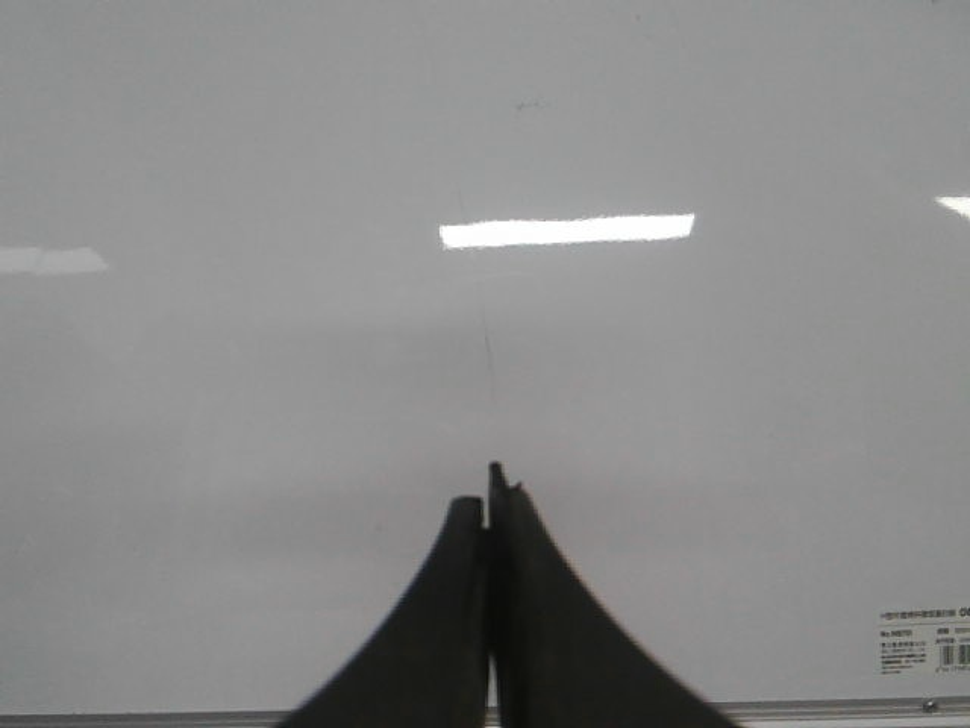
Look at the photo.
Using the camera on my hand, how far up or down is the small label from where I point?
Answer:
Around 14.4 centimetres down, I think.
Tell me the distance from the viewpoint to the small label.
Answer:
The small label sits about 30.0 centimetres away.
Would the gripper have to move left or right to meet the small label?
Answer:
My answer: right.
